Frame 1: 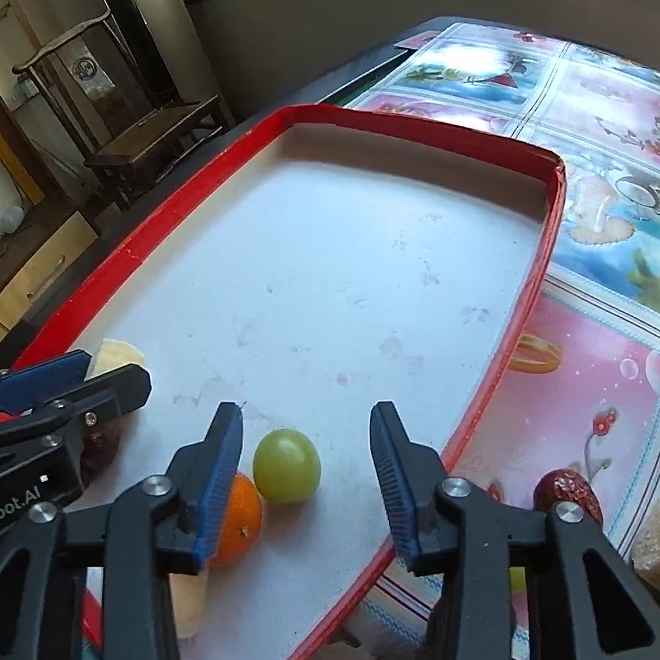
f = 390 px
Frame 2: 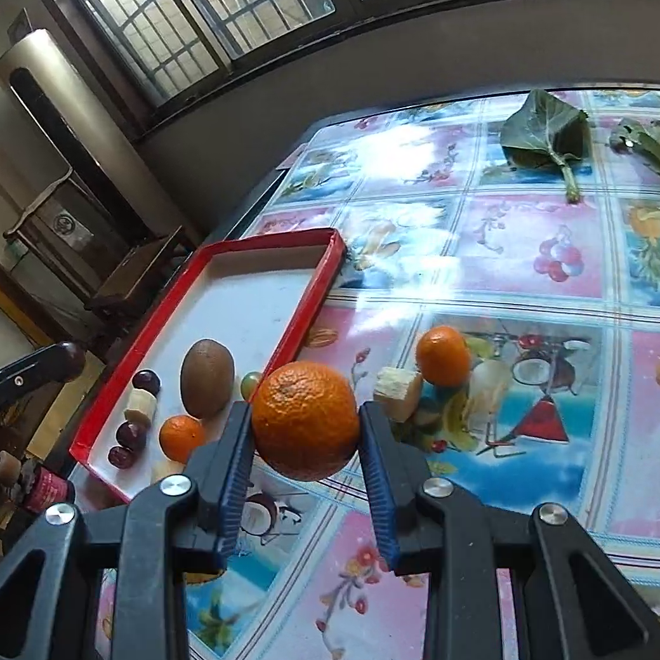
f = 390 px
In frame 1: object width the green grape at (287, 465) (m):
0.023
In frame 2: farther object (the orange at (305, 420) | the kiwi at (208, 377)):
kiwi
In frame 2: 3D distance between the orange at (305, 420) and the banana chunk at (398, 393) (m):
0.119
